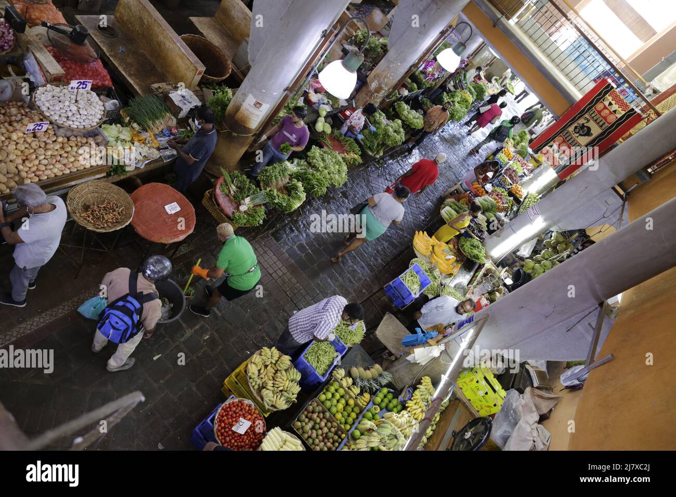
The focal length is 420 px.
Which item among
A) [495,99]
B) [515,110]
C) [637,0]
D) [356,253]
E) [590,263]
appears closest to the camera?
[590,263]

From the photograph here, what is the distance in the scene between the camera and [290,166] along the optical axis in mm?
8586

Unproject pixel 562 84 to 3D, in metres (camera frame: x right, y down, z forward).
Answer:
(6.18, -4.51, 11.63)

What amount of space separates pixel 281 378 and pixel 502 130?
14.6 metres

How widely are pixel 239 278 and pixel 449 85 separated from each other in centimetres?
1373

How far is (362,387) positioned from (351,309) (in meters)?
1.58

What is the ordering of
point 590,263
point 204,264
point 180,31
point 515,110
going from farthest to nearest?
point 515,110
point 180,31
point 204,264
point 590,263

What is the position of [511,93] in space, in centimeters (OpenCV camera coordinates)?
(987, -881, 2403)

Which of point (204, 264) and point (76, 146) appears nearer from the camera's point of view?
point (76, 146)

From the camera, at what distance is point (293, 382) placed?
6195 millimetres

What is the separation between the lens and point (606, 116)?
9742 mm

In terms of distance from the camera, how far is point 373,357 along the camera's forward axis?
26.3 ft

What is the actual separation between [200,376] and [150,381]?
2.28 ft

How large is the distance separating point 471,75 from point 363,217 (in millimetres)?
14597

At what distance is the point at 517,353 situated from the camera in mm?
7086

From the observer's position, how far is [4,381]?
16.3ft

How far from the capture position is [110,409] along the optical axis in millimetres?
5359

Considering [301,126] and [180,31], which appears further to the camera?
[180,31]

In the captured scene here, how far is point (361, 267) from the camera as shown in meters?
9.41

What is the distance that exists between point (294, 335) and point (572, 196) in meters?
8.26

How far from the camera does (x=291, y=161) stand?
9141 millimetres

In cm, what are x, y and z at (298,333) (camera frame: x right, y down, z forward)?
(-58, 124, 619)
